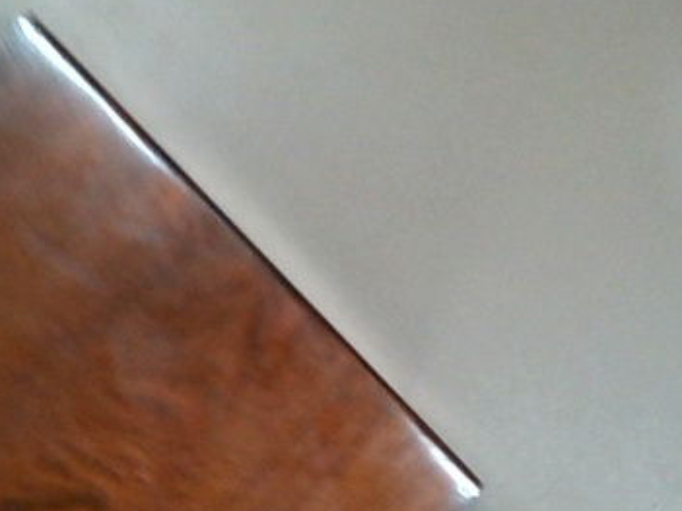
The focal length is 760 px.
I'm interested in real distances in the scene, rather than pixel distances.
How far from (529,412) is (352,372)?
0.254m

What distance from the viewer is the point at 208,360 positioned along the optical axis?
0.289m

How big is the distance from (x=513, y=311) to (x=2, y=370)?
0.334m

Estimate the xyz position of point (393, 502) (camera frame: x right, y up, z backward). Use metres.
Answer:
(0.020, -0.096, -0.290)

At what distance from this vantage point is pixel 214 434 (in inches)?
11.34

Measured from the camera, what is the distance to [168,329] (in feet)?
0.947

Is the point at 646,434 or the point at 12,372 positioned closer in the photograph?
the point at 12,372

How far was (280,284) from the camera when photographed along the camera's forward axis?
293 millimetres

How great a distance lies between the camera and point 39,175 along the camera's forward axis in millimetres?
289

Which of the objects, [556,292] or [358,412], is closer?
[358,412]

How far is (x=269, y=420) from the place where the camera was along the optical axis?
0.949ft

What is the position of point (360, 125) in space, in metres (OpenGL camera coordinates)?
(0.012, 0.085, -0.508)

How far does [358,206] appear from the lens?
19.92 inches

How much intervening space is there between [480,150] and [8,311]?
1.083 ft

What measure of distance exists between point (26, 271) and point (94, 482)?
8.8cm

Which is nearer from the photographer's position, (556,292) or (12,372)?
(12,372)

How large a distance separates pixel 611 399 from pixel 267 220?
0.844 feet

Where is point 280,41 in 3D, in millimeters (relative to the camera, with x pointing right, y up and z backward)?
(-41, 141, -508)

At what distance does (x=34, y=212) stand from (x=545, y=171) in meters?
0.342

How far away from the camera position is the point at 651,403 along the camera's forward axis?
514mm

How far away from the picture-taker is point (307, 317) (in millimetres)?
293
